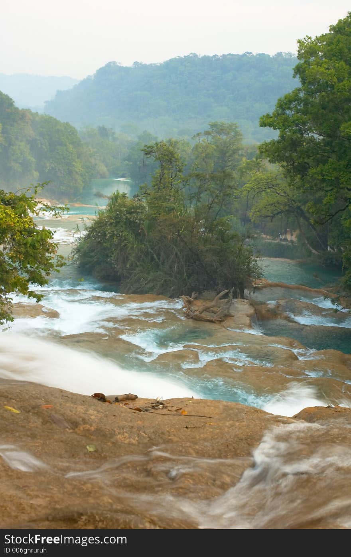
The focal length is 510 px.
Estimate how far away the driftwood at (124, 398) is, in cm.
855.5
